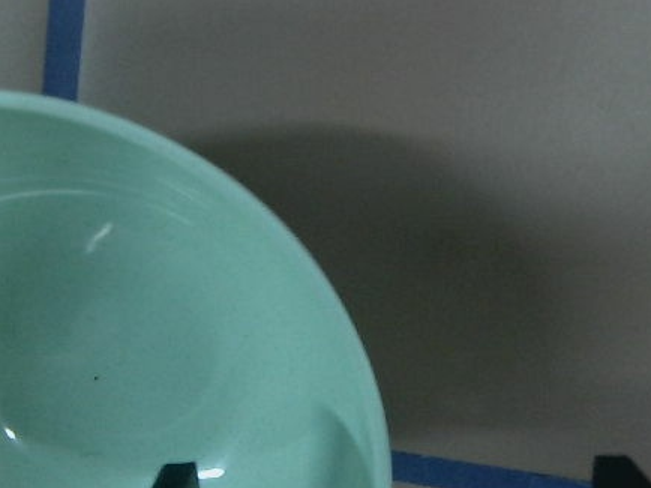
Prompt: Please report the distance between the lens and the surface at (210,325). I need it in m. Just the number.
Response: 0.188

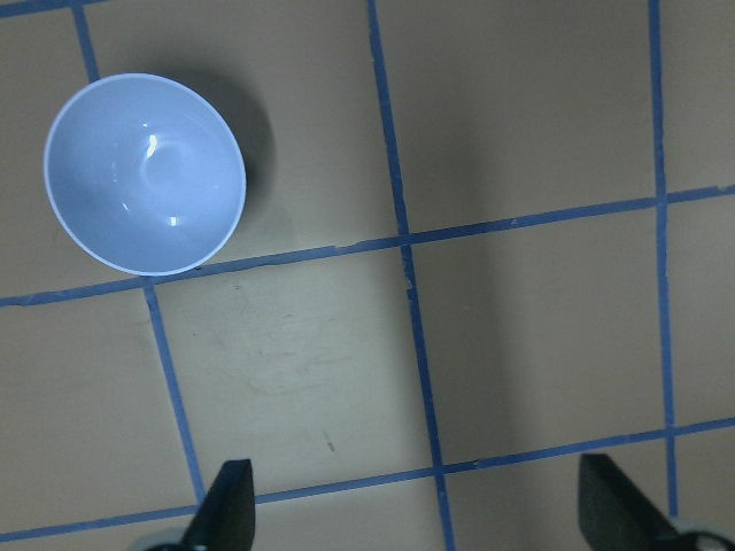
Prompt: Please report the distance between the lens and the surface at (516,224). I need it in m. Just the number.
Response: 0.493

